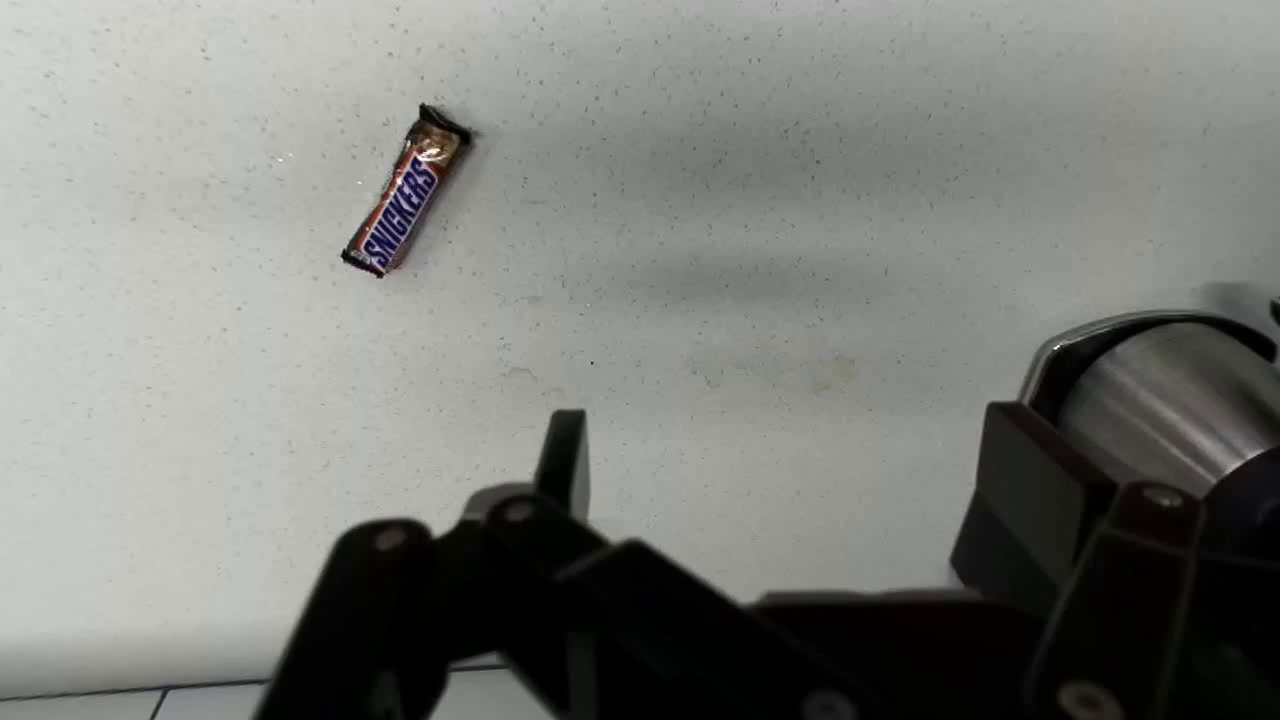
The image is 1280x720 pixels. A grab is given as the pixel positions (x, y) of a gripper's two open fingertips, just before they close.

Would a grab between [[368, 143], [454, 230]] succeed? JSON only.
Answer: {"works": true}

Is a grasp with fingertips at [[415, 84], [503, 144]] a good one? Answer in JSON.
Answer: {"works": false, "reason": "off_balance"}

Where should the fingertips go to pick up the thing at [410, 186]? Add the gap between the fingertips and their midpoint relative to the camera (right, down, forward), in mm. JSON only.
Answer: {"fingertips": [[371, 171], [448, 214]], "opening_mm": 52, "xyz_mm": [-149, -100, 460]}

